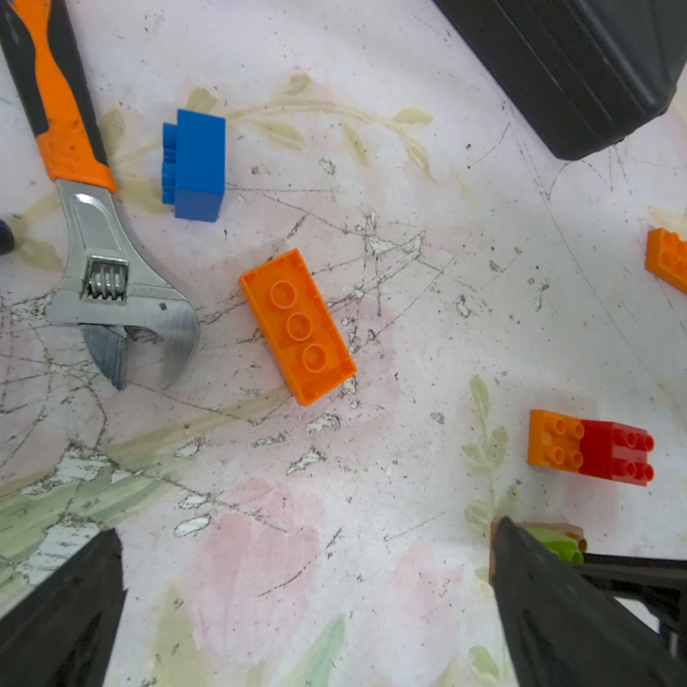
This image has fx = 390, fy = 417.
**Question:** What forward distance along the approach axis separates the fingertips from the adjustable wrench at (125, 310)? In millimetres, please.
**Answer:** 80 millimetres

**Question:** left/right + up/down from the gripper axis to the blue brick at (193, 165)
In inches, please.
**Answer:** left 1.8 inches, then up 3.0 inches

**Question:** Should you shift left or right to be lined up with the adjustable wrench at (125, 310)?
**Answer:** left

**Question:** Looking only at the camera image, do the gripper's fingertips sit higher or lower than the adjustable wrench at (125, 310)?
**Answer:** lower

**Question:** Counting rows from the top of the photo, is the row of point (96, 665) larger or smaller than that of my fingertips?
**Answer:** larger

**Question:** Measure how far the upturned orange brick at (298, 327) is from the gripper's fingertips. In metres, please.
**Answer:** 0.103 metres

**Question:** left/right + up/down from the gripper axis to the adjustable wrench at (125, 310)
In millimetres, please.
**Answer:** left 74 millimetres, then up 26 millimetres

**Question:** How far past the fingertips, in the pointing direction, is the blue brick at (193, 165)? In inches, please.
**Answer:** 4.1 inches

